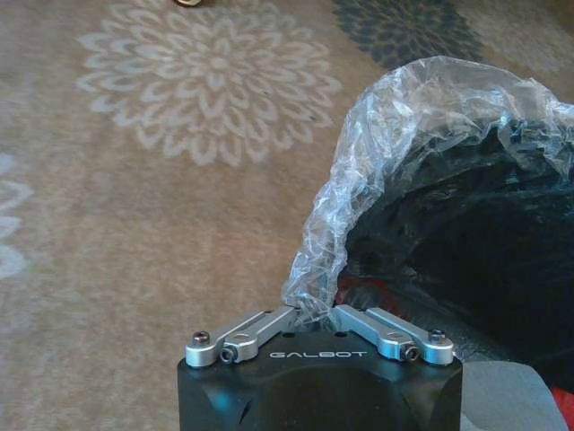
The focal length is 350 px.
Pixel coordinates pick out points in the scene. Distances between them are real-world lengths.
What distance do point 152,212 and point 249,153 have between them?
17.6 centimetres

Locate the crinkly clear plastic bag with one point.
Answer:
[359,215]

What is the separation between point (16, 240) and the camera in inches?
16.97

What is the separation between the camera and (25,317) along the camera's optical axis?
397 millimetres

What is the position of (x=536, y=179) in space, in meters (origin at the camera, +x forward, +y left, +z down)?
(0.212, -0.150, -0.025)

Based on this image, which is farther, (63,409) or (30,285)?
(30,285)

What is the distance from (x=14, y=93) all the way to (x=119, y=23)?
8.75 inches

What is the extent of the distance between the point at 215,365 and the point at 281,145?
0.482 m

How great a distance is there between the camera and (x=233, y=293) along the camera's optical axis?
461mm

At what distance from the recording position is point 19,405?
0.362 metres

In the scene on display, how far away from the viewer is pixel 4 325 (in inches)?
15.33

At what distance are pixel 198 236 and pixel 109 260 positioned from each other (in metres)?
0.114

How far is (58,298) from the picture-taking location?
413mm

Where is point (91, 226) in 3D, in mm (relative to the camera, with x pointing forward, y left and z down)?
(458, 258, 8)

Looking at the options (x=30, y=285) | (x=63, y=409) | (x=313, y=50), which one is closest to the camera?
(x=63, y=409)

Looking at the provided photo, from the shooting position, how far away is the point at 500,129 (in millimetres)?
183

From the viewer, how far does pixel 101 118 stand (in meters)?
0.533

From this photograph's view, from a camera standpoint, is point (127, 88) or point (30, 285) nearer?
point (30, 285)
